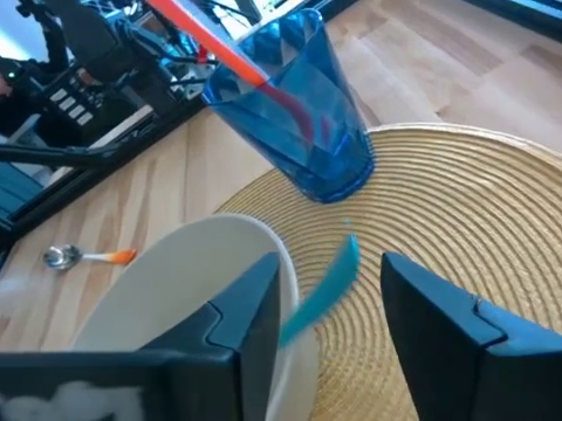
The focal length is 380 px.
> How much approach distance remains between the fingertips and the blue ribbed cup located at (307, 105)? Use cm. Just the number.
13.6
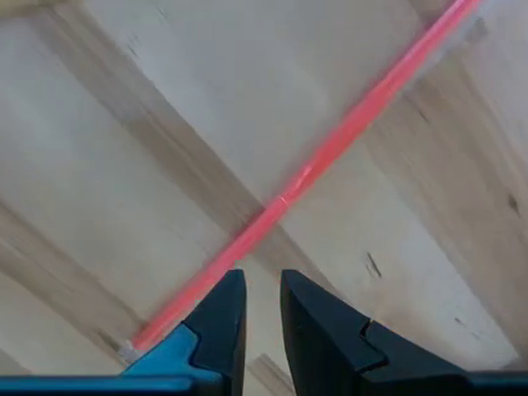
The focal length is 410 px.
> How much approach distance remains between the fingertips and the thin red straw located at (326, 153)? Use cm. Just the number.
5.8
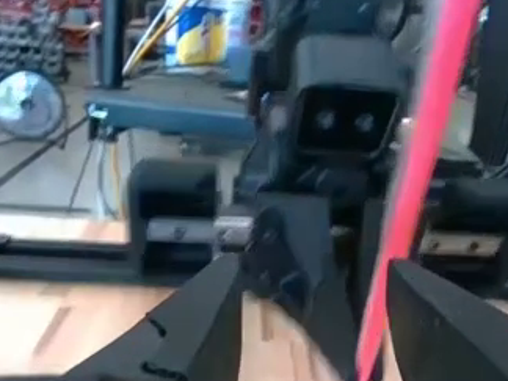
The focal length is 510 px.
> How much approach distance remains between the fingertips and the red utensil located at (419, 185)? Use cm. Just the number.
2.2
